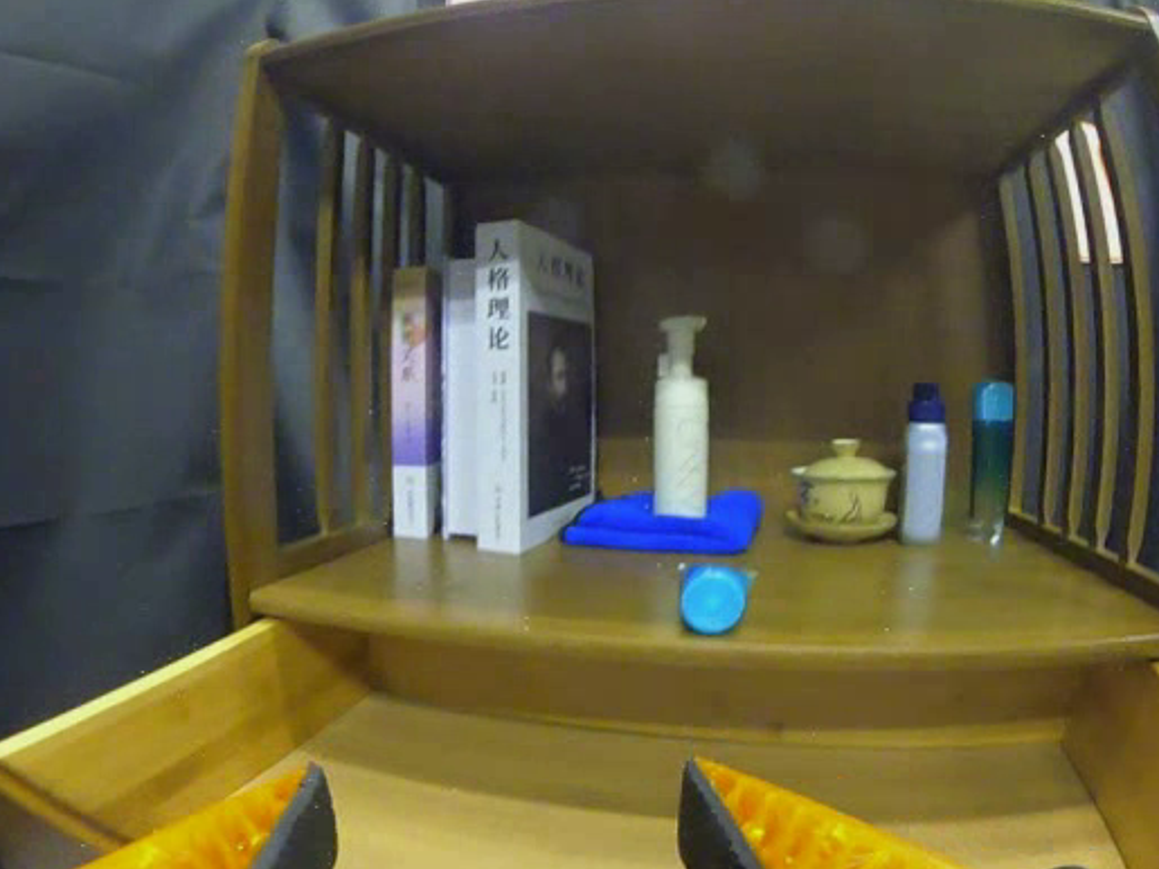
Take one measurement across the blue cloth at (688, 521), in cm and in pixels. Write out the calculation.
Actual size ≈ 14.0 cm
Endpoints: (574, 521), (759, 521)
Size in the image = 759 − 574 = 185 px
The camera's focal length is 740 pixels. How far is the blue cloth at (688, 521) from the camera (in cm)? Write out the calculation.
Depth = focal length × actual size / size in the image = 740 × 14.0 / 185 = 56.0 cm
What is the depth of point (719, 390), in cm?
64.9
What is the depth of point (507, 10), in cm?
33.0
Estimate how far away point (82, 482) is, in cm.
88.2
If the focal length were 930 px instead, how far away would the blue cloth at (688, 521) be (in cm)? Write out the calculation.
Depth = focal length × actual size / size in the image = 930 × 14.0 / 185 = 70.4 cm
